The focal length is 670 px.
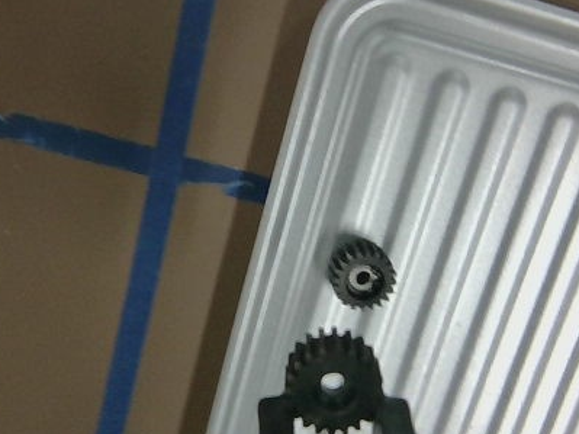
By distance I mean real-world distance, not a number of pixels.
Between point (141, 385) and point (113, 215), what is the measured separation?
0.206 ft

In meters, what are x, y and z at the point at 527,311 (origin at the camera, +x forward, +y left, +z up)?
(0.237, -0.083, -0.033)

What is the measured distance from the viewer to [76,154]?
0.712 feet

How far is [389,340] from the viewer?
0.237m

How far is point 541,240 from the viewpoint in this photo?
23.0cm

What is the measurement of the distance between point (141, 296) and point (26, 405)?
0.193 feet

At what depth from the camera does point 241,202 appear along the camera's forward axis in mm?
224

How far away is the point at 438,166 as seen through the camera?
0.222 m

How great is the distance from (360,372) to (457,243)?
0.086 metres

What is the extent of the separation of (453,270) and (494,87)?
62 mm

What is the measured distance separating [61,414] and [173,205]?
88mm

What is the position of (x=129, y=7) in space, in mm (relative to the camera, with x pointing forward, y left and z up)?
(205, 49, 64)

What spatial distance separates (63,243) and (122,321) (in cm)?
3.4

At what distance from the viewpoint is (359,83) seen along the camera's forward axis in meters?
0.213

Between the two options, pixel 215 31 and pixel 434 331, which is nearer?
pixel 215 31

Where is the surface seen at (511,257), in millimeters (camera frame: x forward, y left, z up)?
(231, -76, -14)

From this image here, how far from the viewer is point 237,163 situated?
0.220 meters

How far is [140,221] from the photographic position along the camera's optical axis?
0.735 ft

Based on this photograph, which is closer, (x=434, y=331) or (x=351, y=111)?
(x=351, y=111)

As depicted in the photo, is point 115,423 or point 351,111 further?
point 115,423

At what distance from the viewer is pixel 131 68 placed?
0.210 metres
